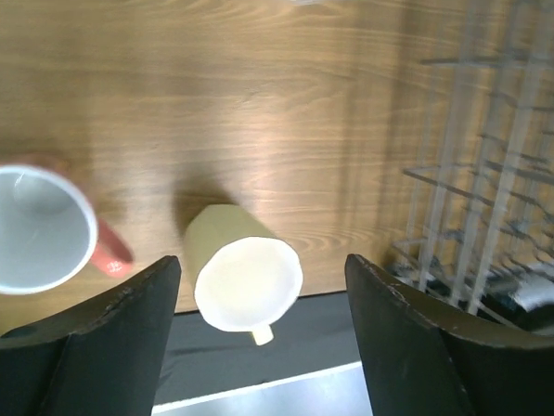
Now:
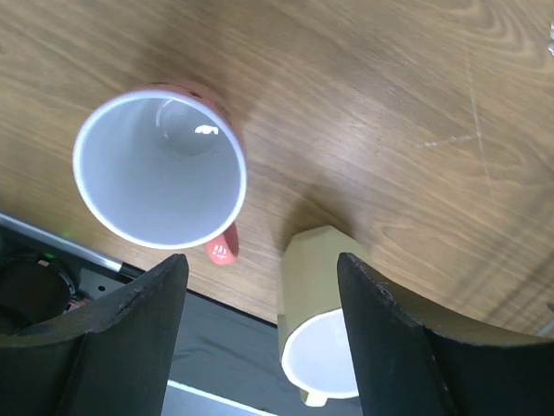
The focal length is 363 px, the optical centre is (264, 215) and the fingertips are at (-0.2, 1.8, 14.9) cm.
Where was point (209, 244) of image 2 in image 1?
[99, 265]
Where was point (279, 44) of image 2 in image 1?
[79, 94]
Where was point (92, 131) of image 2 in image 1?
out of view
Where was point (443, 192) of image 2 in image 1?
[276, 133]
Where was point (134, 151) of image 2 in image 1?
[3, 226]
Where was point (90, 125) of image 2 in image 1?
out of view
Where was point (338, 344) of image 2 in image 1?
[251, 273]
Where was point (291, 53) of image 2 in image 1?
[93, 95]
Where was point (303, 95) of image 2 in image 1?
[122, 120]
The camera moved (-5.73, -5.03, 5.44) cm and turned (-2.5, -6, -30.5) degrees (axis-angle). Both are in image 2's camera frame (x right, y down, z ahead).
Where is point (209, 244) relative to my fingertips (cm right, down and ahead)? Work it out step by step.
Same point in image 1: (99, 265)
Lens distortion: small
Corrected for the turn = (99, 265) rotated by (2.5, 6, 30.5) degrees = (143, 171)
Parallax in y = 171 − 244 = -73 px
Pixels from centre = 171 − 215 = -44 px
Depth = (focal length × move down − pixels from centre × move ahead) ÷ parallax = (363 × (-5.03) − (-44) × 5.44) ÷ (-73) = (-1825.89 − (-239.36)) ÷ (-73) = -1586.53 ÷ (-73) = 21.7 cm
Right of the camera = (x − centre x) × depth ÷ focal length = (209 − 264) × 21.7 ÷ 363 = -3.3 cm
Down from the camera = (y − centre y) × depth ÷ focal length = (244 − 215) × 21.7 ÷ 363 = 1.7 cm
Offset = (right, down, depth) − fingertips = (-3.3, 1.7, 21.7) − (-0.2, 1.8, 14.9) = (-3.1, -0.1, 6.8) cm
Between the fingers? no
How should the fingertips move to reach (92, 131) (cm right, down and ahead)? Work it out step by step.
Same point in image 1: out of view, so can't triangulate
Depth by eye ≈ 16.3 cm
Right of the camera = (x − centre x) × depth ÷ focal length = (92 − 264) × 16.3 ÷ 363 = -7.7 cm
Down from the camera = (y − centre y) × depth ÷ focal length = (131 − 215) × 16.3 ÷ 363 = -3.8 cm
Offset = (right, down, depth) − fingertips = (-7.7, -3.8, 16.3) − (-0.2, 1.8, 14.9) = (-7.5, -5.6, 1.4) cm
Between the fingers? no
